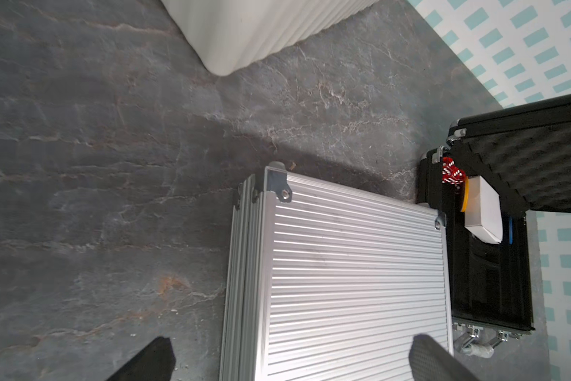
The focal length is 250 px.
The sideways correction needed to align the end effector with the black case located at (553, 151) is 312 mm to the right.
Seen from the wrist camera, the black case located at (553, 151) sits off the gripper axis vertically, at 17 mm up.
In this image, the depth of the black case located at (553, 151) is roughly 291 mm.
